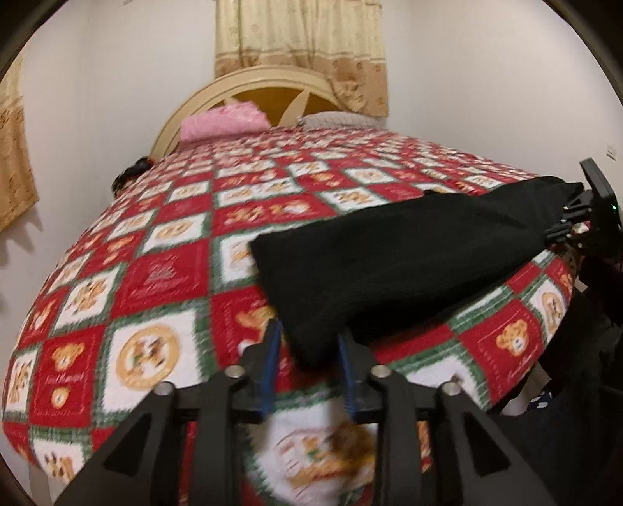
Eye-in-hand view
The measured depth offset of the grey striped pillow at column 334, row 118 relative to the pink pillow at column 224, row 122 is 29.6 cm.
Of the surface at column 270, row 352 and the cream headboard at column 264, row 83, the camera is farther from the cream headboard at column 264, row 83.
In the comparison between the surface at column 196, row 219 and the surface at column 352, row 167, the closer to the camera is the surface at column 196, row 219.
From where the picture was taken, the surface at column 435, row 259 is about 16.7 cm away.
